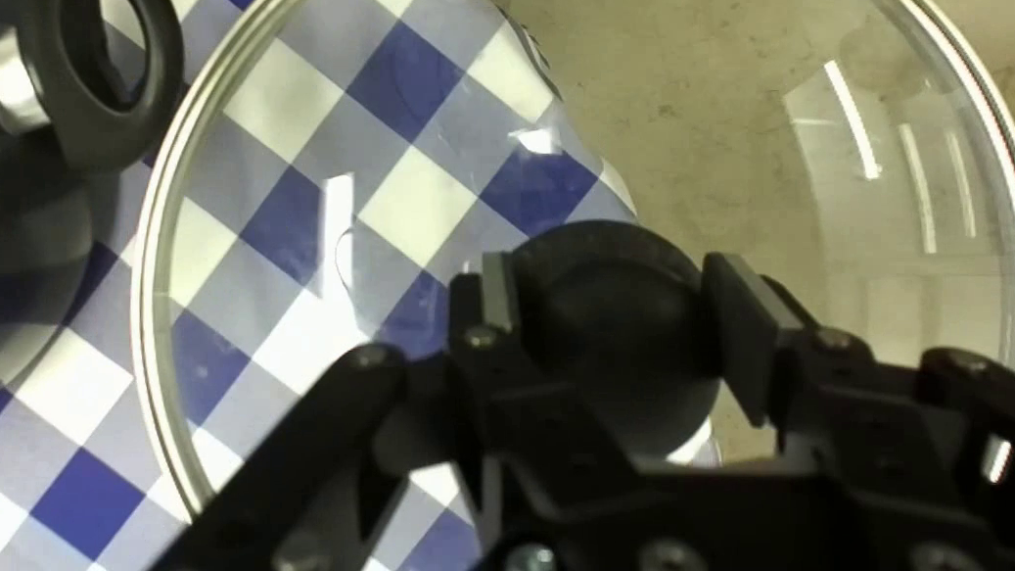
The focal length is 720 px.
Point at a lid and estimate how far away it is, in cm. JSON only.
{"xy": [471, 63], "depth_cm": 33.8}
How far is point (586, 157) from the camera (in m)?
0.341
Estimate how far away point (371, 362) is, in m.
0.115
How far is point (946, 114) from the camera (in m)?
0.208
